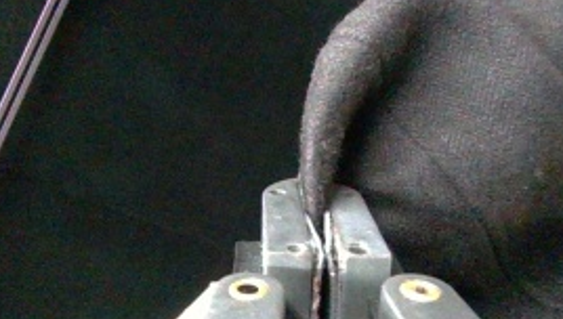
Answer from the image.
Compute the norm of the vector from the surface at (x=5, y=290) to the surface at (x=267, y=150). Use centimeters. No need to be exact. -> 79 cm
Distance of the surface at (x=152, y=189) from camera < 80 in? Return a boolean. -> true
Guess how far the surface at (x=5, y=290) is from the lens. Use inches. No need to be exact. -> 43 in
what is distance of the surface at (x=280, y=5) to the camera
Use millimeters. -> 1309 mm
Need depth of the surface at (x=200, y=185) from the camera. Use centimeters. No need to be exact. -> 129 cm
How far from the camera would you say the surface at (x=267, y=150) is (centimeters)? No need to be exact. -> 137 cm
